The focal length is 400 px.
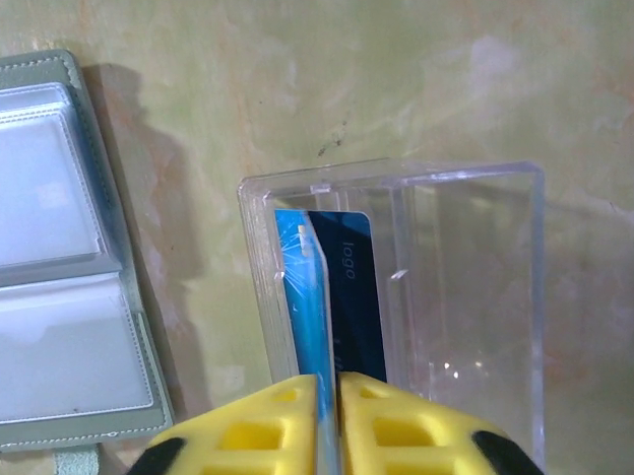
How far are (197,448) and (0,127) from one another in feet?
0.46

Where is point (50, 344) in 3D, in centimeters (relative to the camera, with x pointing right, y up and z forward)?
(-11.1, -4.5, 16.4)

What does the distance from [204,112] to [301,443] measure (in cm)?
12.4

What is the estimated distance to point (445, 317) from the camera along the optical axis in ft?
0.54

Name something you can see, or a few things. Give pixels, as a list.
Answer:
- thin blue-teal plastic card (316, 297)
- clear plastic box (470, 297)

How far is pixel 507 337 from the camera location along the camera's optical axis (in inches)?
6.50

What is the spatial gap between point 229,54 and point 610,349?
0.641 feet

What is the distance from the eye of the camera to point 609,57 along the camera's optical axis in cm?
13.9

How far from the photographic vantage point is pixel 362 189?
0.15 m

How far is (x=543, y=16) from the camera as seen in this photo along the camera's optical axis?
5.39 inches

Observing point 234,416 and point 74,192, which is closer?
point 234,416

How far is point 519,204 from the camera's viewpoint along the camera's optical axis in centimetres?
15.2

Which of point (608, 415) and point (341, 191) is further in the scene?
point (608, 415)

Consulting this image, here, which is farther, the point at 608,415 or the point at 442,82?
the point at 608,415

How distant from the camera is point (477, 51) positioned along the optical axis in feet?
0.46

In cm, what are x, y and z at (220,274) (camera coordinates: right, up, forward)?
(-3.9, -1.5, 16.3)

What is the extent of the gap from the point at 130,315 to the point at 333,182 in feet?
0.32

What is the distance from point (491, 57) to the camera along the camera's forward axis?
141mm
